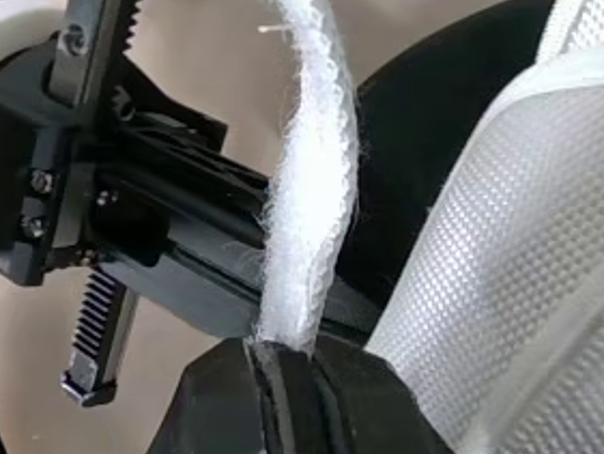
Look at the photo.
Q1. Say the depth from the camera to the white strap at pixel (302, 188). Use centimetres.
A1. I'd say 8.5 cm.

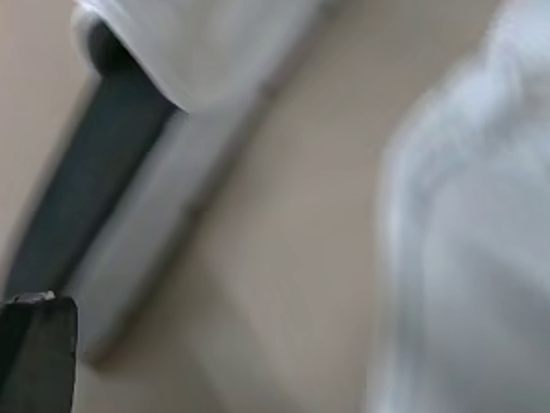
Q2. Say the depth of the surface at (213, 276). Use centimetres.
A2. I'd say 24.1 cm.

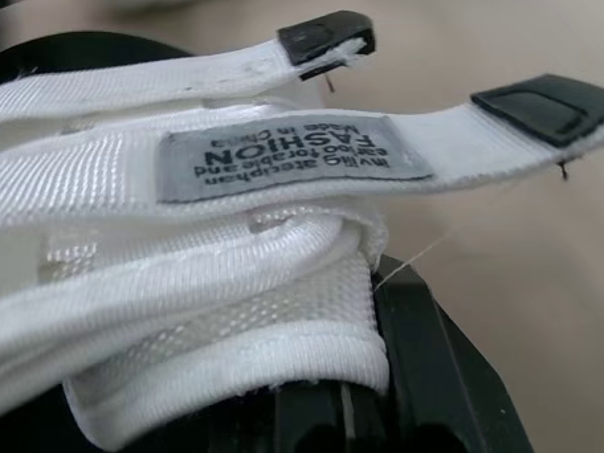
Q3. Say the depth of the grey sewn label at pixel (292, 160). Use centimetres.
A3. I'd say 7.0 cm.

